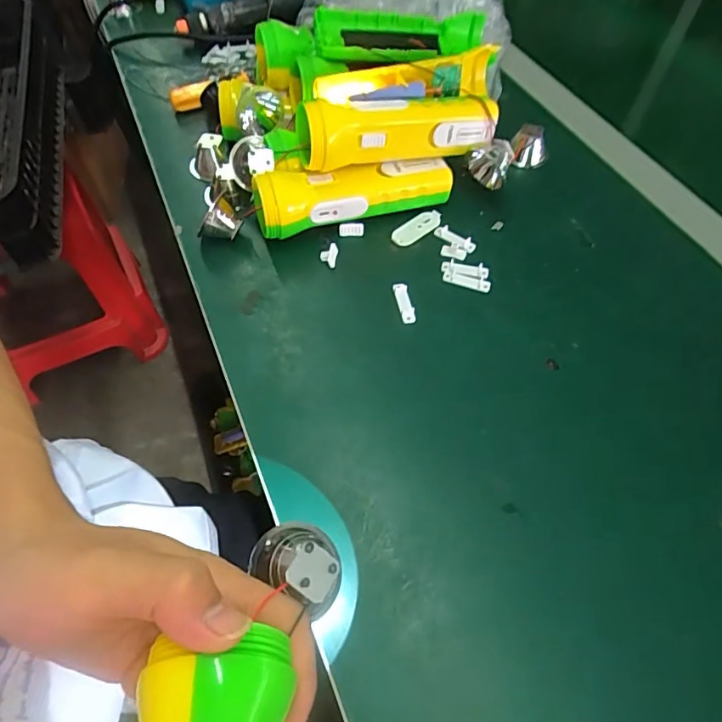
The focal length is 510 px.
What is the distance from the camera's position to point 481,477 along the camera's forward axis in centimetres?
31.1

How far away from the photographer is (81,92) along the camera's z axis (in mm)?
1272

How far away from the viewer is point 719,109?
4.170ft

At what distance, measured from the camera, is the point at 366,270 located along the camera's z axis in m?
0.409

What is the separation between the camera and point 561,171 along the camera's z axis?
1.575 feet

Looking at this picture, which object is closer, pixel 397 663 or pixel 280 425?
pixel 397 663

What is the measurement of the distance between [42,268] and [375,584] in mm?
1466

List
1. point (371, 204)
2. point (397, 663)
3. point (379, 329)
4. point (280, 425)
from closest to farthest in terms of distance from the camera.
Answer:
point (397, 663), point (280, 425), point (379, 329), point (371, 204)

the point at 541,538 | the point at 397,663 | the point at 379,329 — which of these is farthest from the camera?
the point at 379,329

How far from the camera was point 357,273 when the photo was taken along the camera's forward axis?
40.9 cm

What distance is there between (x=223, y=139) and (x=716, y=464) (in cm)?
47.2

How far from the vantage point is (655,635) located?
0.265m

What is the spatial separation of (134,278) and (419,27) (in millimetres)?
979

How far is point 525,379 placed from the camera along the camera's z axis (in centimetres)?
35.5

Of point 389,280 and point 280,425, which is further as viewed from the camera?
point 389,280

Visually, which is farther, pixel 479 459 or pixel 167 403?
pixel 167 403

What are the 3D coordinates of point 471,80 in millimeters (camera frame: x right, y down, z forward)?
(98, -248, 447)

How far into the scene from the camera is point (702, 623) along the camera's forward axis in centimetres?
26.7

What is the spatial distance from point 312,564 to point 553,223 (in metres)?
0.358

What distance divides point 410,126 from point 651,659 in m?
0.384

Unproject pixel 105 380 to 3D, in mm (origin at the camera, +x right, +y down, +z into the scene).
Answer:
(-618, 46, 1224)

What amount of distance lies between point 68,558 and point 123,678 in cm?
7.5

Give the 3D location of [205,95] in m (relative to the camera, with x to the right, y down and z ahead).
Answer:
(-0.156, -0.266, 0.507)
